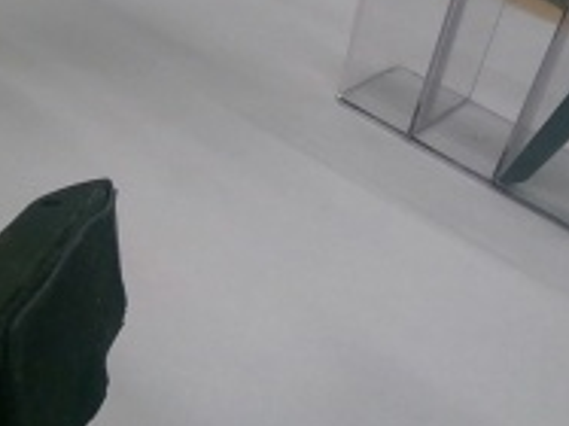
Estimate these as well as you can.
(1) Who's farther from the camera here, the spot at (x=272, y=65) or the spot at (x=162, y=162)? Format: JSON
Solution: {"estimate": "spot at (x=272, y=65)"}
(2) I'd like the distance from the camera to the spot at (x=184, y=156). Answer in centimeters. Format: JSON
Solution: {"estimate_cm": 25.7}
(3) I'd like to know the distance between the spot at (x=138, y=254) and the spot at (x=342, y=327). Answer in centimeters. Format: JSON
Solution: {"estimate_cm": 6.9}
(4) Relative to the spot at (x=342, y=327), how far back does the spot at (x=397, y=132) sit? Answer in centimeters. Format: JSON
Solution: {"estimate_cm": 8.7}
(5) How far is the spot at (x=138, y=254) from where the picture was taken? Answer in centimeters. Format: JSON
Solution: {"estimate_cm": 21.5}
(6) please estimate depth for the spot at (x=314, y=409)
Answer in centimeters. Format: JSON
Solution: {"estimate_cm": 18.2}
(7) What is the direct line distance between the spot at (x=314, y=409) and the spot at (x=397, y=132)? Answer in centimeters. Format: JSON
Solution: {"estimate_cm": 14.7}
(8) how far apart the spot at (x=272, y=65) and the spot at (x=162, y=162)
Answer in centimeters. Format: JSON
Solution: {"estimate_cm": 9.9}
